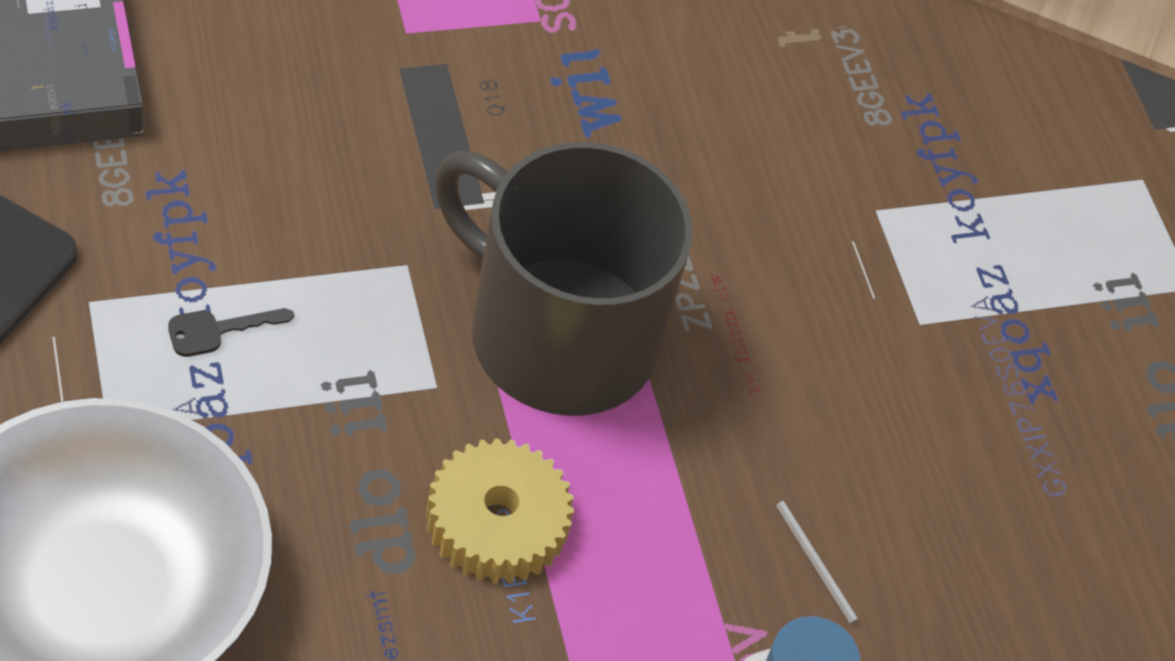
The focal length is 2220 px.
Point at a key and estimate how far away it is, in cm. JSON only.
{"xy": [210, 330], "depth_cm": 94.7}
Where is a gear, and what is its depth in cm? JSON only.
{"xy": [492, 533], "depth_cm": 89.6}
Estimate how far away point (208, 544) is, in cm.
88.4
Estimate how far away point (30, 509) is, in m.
0.883
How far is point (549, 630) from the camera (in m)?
0.893
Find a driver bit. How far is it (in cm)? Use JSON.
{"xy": [817, 563], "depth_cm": 92.3}
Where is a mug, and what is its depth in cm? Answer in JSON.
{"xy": [576, 248], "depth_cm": 98.6}
